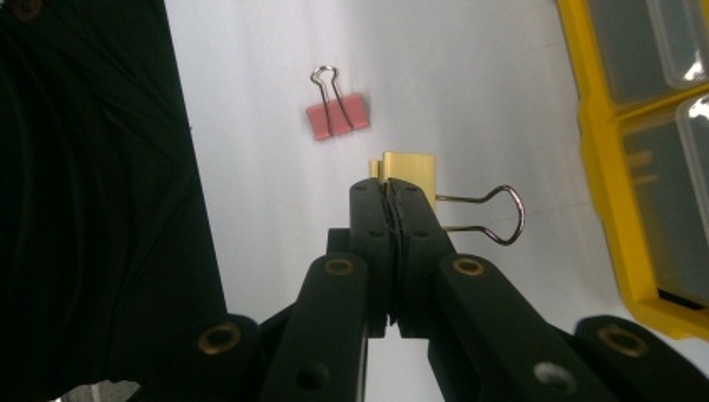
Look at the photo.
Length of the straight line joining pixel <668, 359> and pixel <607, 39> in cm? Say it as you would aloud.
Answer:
twenty-four centimetres
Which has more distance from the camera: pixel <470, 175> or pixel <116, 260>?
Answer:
pixel <116, 260>
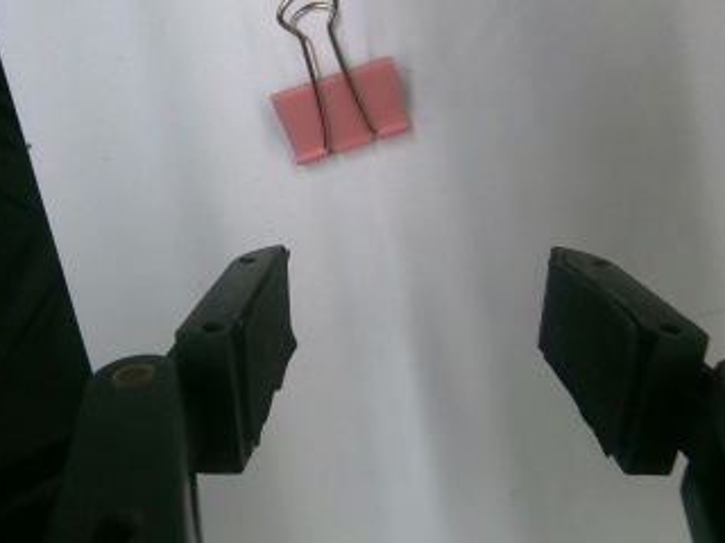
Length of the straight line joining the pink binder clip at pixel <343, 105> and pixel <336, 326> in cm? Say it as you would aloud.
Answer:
eight centimetres
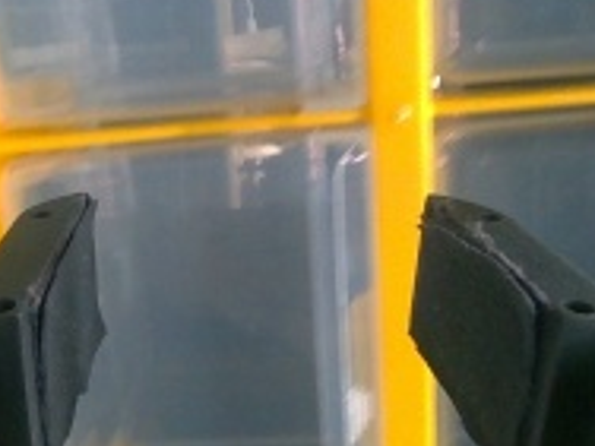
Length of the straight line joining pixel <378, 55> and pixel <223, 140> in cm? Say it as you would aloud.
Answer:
four centimetres
